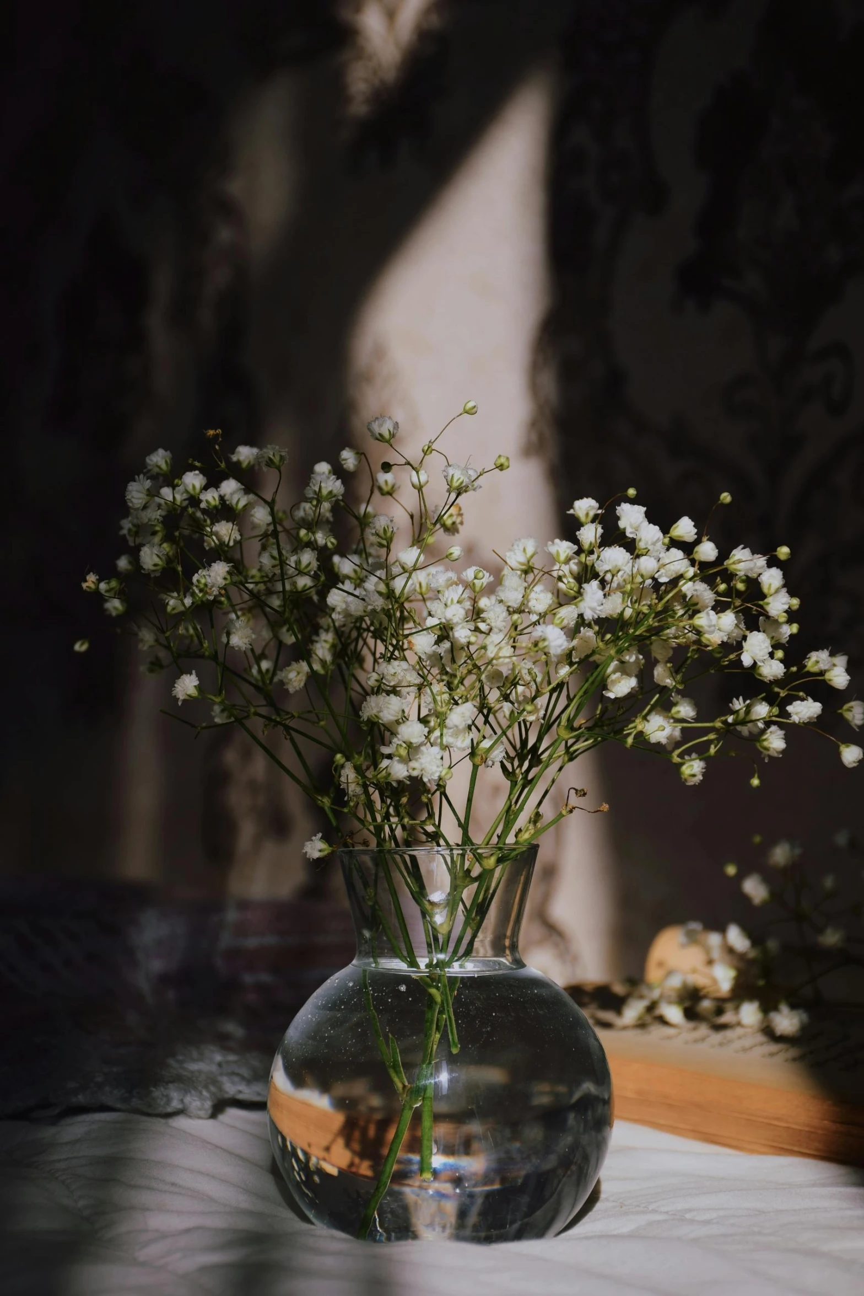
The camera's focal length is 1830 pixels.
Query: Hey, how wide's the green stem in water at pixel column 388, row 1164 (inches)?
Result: 0.1 inches.
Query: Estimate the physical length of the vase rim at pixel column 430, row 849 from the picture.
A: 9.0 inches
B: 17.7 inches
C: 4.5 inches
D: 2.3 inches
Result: D: 2.3 inches
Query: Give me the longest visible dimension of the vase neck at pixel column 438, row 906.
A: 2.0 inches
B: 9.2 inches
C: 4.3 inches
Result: A: 2.0 inches
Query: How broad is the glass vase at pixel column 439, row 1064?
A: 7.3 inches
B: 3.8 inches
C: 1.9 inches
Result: B: 3.8 inches
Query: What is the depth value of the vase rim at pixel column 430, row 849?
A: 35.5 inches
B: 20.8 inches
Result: B: 20.8 inches
